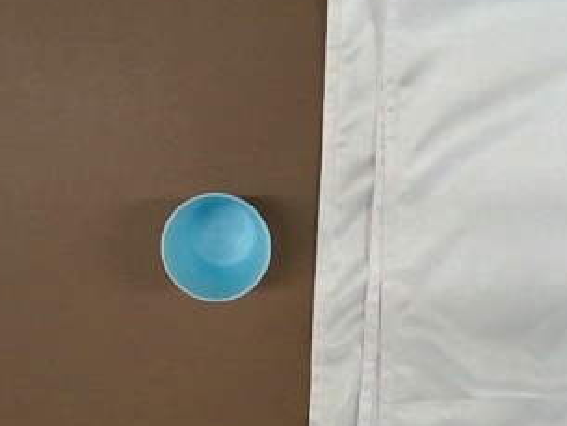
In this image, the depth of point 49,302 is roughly 23.1 in.
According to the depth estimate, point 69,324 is 23.1 in from the camera.
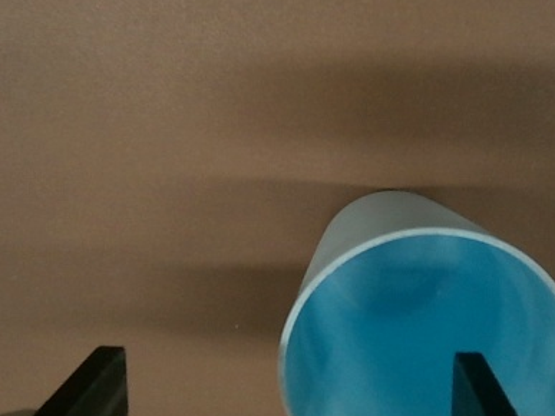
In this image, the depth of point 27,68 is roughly 8.4 in.
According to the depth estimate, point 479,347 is 7.5 in from the camera.
